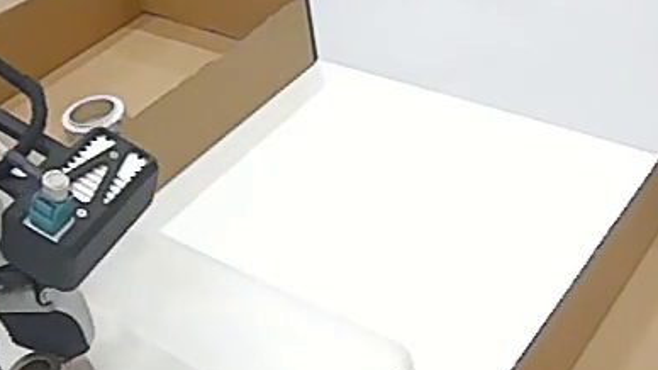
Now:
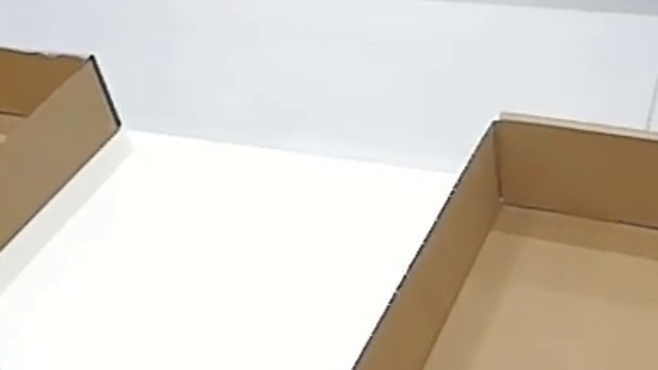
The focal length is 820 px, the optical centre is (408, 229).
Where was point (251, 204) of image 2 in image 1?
[439, 147]
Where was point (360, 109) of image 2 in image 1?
[504, 73]
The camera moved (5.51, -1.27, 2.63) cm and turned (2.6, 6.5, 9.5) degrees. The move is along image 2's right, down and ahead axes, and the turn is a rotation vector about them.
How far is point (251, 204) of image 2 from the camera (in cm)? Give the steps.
In image 1: (439, 147)
Lens distortion: small
Corrected for the turn = (439, 147) rotated by (-2.6, -6.5, -9.5) degrees = (335, 188)
Disparity in x = 335 - 251 = 84 px
Pixels from centre = 335 - 408 = -73 px
Depth = (focal length * move right - pixels from centre * move ahead) / disparity = (820 * 5.51 - (-73) * 2.63) / 84 = (4518.2 - (-191.99)) / 84 = 4710.19 / 84 = 56.1 cm
